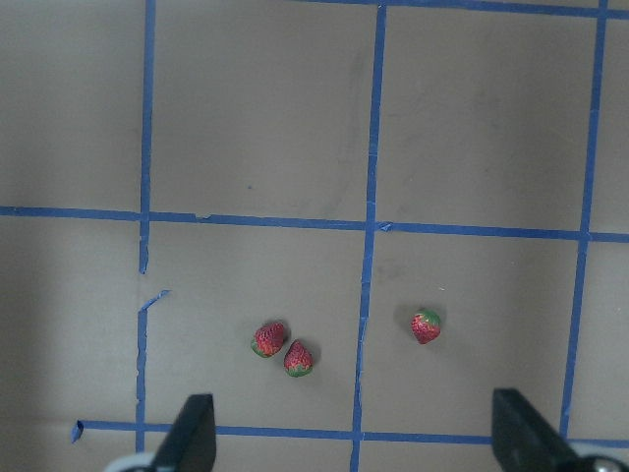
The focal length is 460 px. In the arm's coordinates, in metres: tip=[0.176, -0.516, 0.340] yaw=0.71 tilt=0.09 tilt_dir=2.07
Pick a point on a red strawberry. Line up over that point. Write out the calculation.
Red strawberry: at (427, 324)
Going straight down, the gripper lands at: (325, 284)
Gap right in the image ≈ 0.106 m
Gap up in the image ≈ -0.041 m
Image right, in the arm's axes = (cos(yaw), sin(yaw)) = (cos(0.71), sin(0.71)) = (0.758, 0.652)
Image up, in the arm's axes = (-sin(yaw), cos(yaw)) = (-0.652, 0.758)
Move = gap right × image right + gap up × image up = 0.106 × (0.758, 0.652) + (-0.041) × (-0.652, 0.758) = (0.107, 0.038) m
New position = tip + move = (0.176, -0.516) + (0.107, 0.038) = (0.283, -0.478) m
Distance to move = √(0.107² + 0.038²) = 0.114 m
Lined up before moving (within 0.02 m)? 0.114 ≥ 0.02, so no
